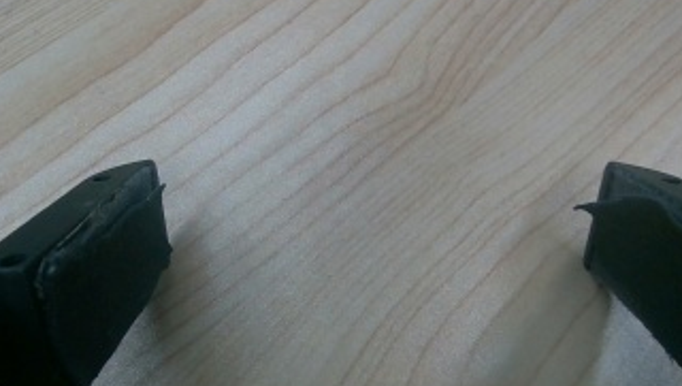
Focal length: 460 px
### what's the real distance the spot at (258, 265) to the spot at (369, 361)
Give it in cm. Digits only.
3.0

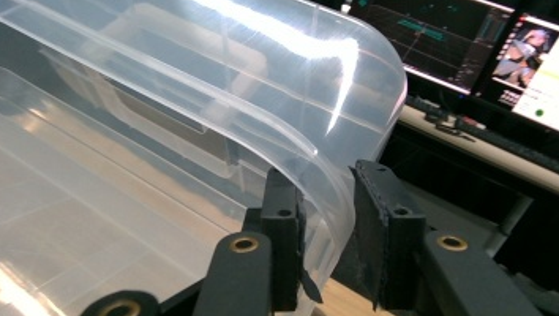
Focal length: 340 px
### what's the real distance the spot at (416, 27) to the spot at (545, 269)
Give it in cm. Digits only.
151.0

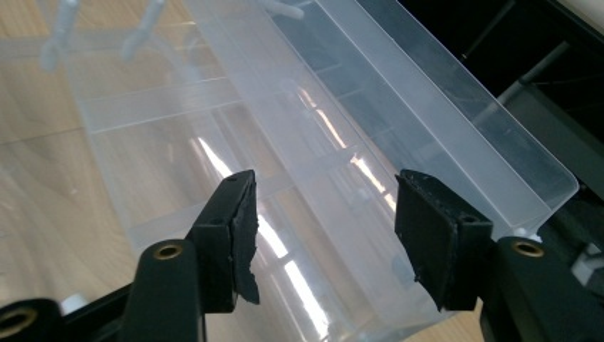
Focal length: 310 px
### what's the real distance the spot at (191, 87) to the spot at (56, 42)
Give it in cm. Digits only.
16.4

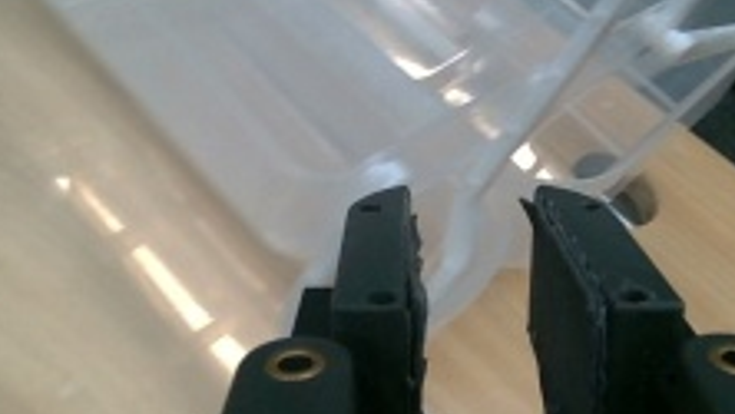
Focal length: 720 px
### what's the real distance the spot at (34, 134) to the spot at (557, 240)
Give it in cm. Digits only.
28.0

